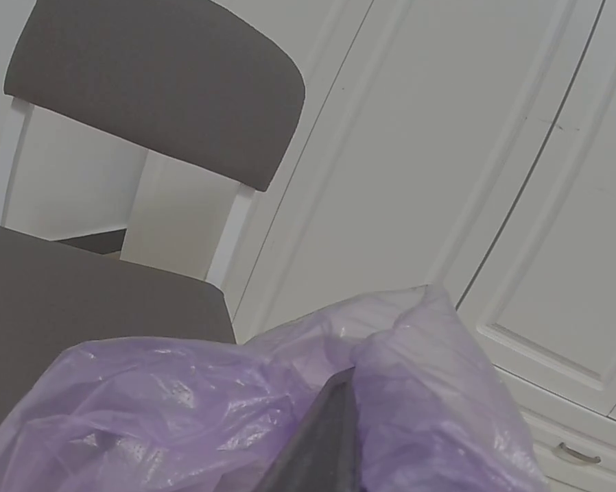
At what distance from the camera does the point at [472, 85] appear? It's roughly 20.8 in from the lens.
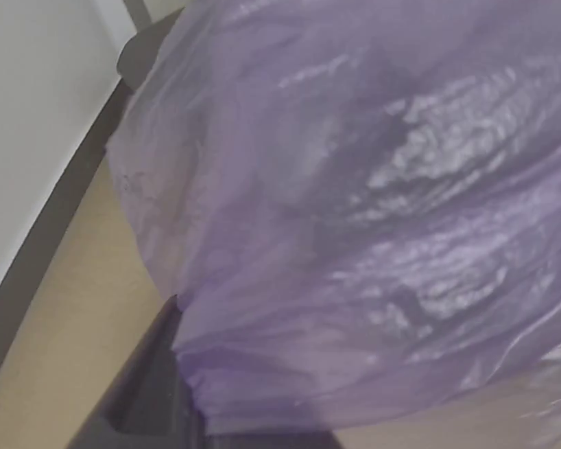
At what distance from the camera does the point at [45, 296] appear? It's roughly 25.9 in from the lens.
